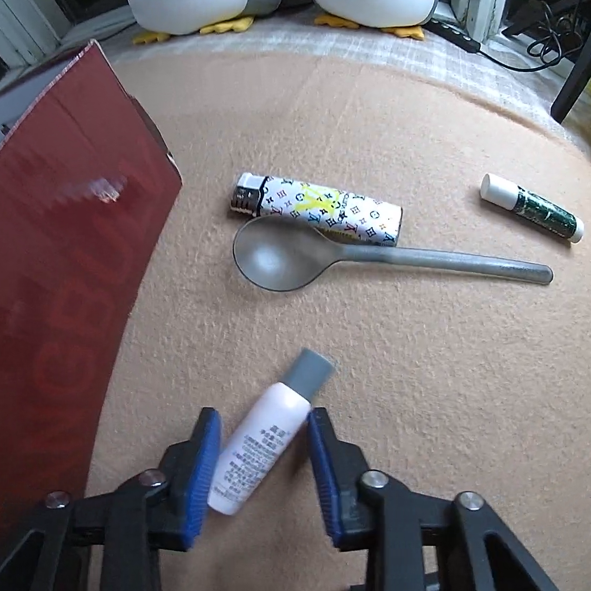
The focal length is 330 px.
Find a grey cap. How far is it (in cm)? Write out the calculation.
Location: (308, 374)
Edge pixels: (295, 392), (321, 356)
Apparent span = sqrt((321 - 295)^2 + (392 - 356)^2) = 44 px
Physical span: about 1.8 cm
Depth = focal length * physical span / apparent span = 330 * 1.8 / 44 = 13.5 cm
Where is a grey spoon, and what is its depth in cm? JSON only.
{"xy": [366, 258], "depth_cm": 13.7}
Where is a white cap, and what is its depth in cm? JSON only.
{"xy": [500, 191], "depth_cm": 12.4}
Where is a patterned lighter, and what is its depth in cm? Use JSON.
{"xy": [316, 209], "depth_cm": 14.0}
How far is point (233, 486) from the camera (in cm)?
11.3
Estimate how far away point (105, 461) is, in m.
0.14
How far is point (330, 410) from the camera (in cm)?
12.9
